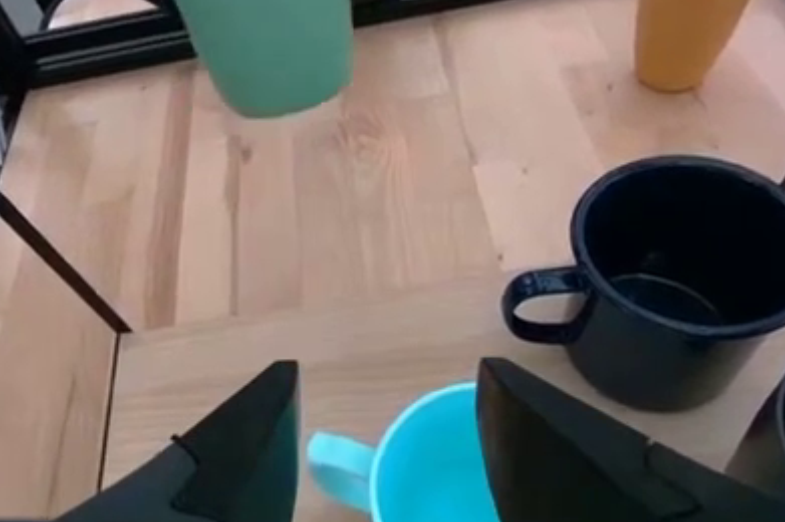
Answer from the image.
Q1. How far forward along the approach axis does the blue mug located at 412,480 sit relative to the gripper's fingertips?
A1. 5.3 inches

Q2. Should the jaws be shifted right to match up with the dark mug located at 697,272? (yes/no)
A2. yes

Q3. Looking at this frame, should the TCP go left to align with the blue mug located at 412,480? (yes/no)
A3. no

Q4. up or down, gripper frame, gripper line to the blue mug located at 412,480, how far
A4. down 4.9 inches

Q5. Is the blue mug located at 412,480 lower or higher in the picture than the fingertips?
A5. lower

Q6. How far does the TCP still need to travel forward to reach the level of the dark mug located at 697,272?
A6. 9.1 inches

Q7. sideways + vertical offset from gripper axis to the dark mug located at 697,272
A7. right 7.5 inches, then down 2.6 inches

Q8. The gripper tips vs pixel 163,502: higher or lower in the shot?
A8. higher

